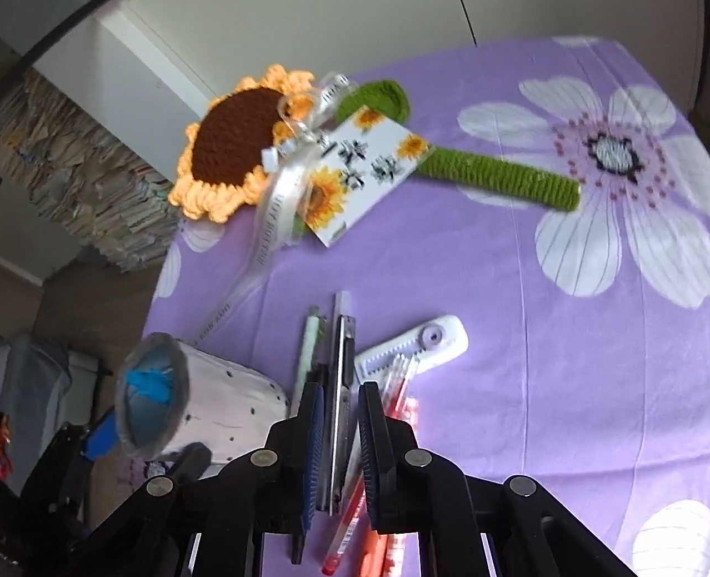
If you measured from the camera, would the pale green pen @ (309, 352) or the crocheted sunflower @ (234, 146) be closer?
The pale green pen
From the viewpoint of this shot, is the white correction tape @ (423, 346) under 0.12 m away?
Nope
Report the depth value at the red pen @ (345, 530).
About 0.161 m
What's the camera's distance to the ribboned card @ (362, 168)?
About 0.251 m
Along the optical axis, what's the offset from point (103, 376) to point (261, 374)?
About -0.987 m
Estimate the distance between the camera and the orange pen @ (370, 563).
About 0.146 m
